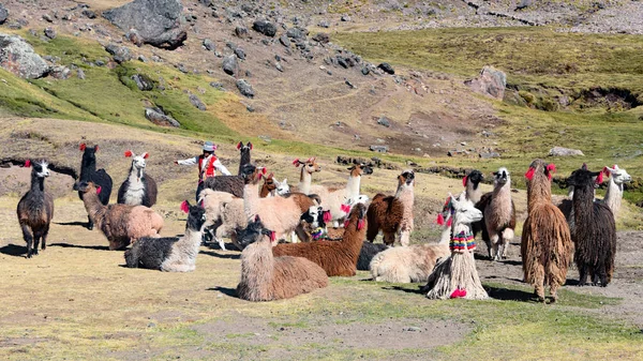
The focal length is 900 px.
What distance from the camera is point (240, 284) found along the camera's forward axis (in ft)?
43.8

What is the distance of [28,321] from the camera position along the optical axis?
11.2m

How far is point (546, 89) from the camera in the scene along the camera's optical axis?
78.4 m

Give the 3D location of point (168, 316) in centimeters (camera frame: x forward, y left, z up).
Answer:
(1180, 200, -178)

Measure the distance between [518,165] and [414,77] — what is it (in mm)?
28988

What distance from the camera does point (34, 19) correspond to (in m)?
53.1

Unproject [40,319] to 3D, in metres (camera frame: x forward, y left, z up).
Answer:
(11.34, 3.54, -1.75)

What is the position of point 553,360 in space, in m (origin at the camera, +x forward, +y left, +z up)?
(9.55, -2.46, -1.91)

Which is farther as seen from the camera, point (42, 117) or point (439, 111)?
point (439, 111)

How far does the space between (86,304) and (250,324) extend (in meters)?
2.52

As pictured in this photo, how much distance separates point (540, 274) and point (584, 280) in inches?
93.1

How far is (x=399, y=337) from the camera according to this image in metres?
10.8

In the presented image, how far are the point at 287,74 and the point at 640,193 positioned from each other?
3212 cm

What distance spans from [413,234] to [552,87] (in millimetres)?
59773

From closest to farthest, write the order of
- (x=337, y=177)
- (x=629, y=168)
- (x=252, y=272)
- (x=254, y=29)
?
(x=252, y=272)
(x=337, y=177)
(x=629, y=168)
(x=254, y=29)

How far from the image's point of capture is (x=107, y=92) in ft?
154

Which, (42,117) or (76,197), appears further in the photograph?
(42,117)

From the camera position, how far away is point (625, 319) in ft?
39.2

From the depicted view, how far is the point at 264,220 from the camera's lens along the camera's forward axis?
17344mm

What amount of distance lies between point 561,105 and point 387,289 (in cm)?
6503

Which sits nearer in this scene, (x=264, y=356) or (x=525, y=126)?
(x=264, y=356)

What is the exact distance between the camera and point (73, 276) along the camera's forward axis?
14.8 metres

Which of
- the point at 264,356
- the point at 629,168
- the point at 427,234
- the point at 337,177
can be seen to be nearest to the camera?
the point at 264,356
